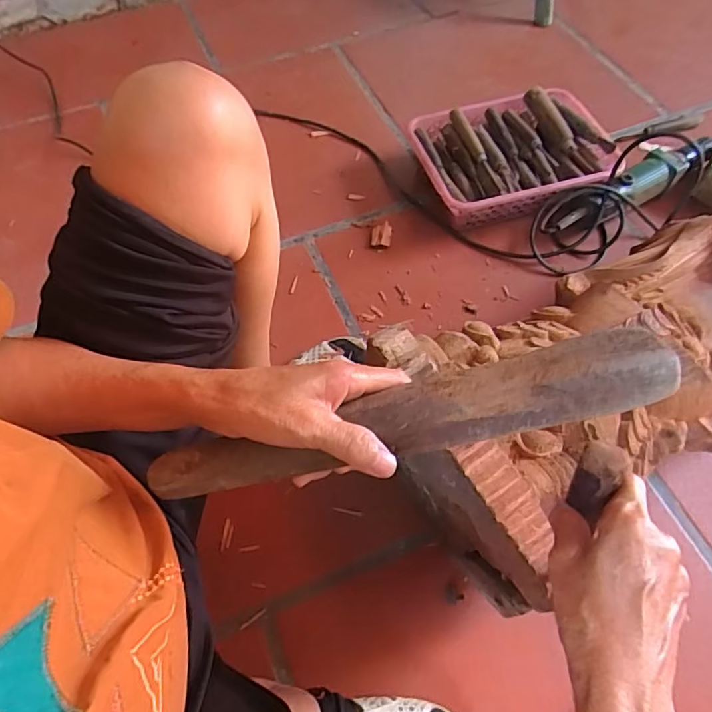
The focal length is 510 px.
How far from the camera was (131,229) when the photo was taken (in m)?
0.342

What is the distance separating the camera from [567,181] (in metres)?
0.815

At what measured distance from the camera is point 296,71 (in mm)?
1068

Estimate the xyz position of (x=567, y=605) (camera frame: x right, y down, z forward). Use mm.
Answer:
(114, 134, 274)

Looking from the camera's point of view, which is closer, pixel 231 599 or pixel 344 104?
pixel 231 599

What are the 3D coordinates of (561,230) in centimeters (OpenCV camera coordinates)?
(34.0, -20.7, 84.3)

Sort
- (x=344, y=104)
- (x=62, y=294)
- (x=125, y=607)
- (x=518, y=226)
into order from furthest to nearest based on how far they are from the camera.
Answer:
(x=344, y=104) > (x=518, y=226) > (x=62, y=294) > (x=125, y=607)

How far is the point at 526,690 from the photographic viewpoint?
54.5 centimetres

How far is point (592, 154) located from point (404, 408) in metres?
0.763

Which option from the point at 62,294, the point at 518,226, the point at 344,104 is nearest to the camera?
the point at 62,294

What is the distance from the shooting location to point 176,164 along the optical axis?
333 millimetres

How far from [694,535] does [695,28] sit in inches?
46.15

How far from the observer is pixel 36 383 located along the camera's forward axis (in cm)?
34.2

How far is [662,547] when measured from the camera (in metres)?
0.281

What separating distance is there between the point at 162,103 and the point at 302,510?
0.487 meters

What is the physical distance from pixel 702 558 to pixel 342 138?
0.879 m

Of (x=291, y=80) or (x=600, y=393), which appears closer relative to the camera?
(x=600, y=393)

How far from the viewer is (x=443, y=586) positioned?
0.611 m

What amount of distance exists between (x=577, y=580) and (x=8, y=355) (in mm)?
391

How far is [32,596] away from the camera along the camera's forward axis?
252 mm

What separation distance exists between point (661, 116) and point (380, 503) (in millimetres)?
958

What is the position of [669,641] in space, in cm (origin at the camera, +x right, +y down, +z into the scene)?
(16.0, 14.5, 26.0)

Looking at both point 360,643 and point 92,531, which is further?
point 360,643
